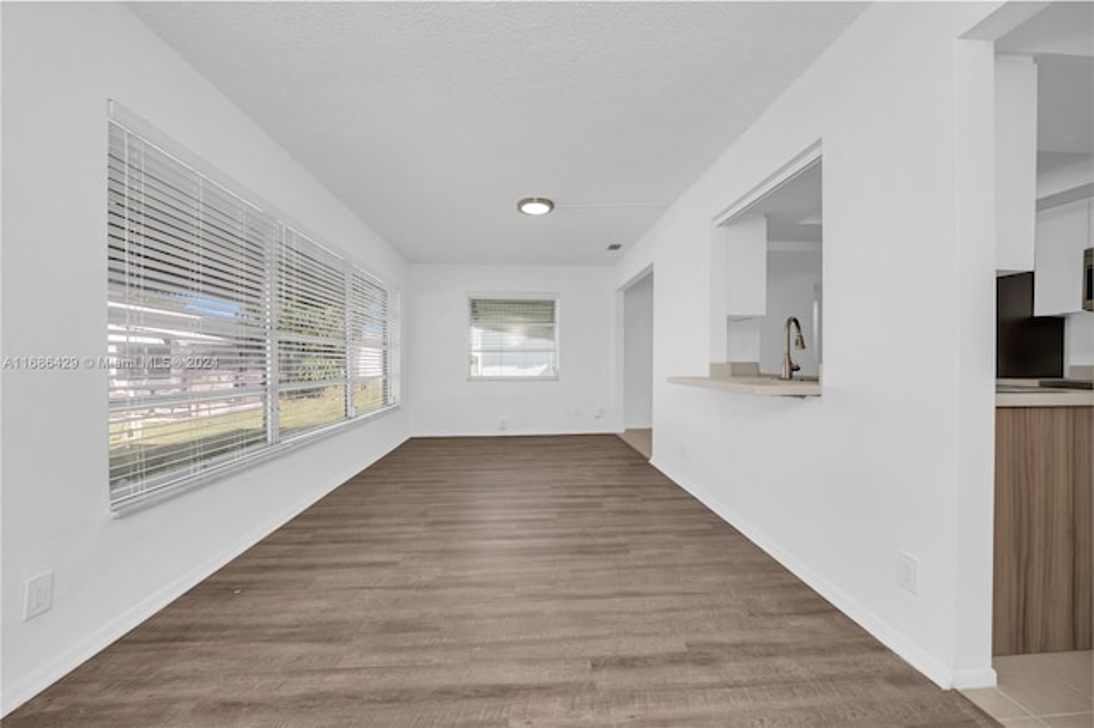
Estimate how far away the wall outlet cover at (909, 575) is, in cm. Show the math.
Edge pixels: (908, 553), (907, 592)
Physical size ≈ 14.6 cm
Apparent size = sqrt((908 - 907)^2 + (592 - 553)^2) = 39 px
Focal length ≈ 450 px
Depth = focal length * physical size / apparent size = 450 * 14.6 / 39 = 168.5 cm
